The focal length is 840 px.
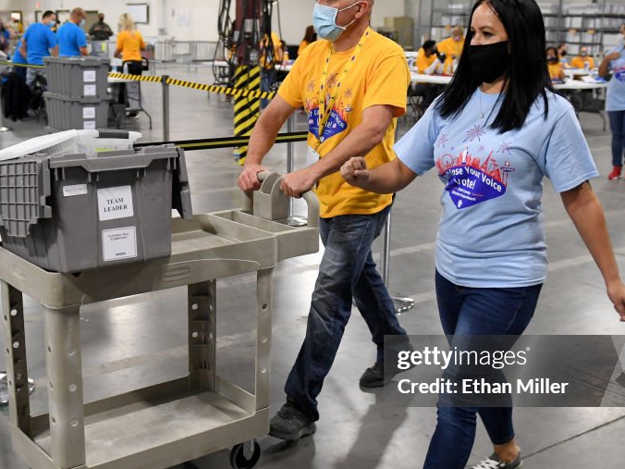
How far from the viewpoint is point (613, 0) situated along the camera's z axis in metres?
24.1

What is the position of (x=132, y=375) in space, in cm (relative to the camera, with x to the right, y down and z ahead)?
(-86, 67, 400)

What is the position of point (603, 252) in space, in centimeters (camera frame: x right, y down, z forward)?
(84, 5, 246)

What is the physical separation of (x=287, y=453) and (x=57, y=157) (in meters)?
1.55

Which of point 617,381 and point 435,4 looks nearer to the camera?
point 617,381

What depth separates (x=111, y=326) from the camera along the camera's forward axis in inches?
184

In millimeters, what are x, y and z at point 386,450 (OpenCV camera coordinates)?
(294, 866, 3361)

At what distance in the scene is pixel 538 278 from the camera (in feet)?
8.26

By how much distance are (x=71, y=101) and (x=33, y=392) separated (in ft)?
25.7

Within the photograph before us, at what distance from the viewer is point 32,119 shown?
45.4 feet

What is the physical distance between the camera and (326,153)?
11.0ft

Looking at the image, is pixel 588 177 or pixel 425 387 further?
pixel 425 387

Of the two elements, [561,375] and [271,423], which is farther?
[561,375]

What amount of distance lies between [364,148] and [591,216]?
0.91 meters

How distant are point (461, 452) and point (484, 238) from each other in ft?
2.13

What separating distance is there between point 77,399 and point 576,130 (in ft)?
5.55

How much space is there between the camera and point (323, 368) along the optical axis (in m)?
3.35

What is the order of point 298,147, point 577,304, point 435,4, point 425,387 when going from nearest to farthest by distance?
point 425,387, point 577,304, point 298,147, point 435,4

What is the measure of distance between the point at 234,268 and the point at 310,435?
998 millimetres

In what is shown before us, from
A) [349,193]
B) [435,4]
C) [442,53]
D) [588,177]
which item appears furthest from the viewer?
[435,4]

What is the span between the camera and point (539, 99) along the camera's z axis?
2450mm

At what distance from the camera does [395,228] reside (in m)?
7.20

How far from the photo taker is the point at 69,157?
7.95 ft
